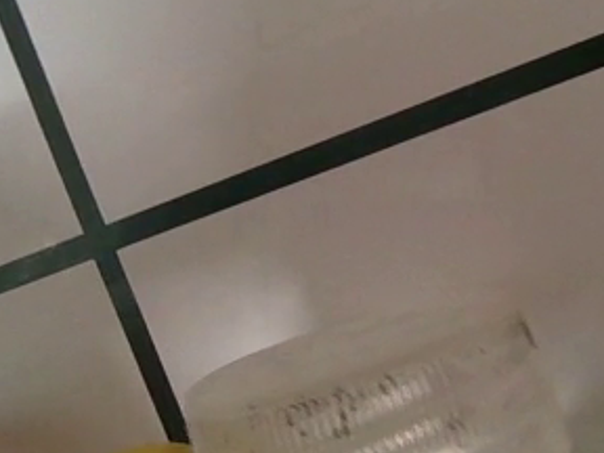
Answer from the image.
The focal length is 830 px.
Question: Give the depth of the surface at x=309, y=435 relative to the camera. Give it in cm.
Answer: The depth is 8.3 centimeters.

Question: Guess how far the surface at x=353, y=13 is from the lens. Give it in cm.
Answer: 10.8 centimeters or so.

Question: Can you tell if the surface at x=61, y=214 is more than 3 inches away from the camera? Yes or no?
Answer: yes

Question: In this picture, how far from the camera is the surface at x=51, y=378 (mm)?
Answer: 134 millimeters.

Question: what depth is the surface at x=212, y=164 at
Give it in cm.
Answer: About 11.9 centimeters from the camera.

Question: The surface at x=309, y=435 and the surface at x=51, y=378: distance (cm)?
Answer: Close to 6.4 centimeters.

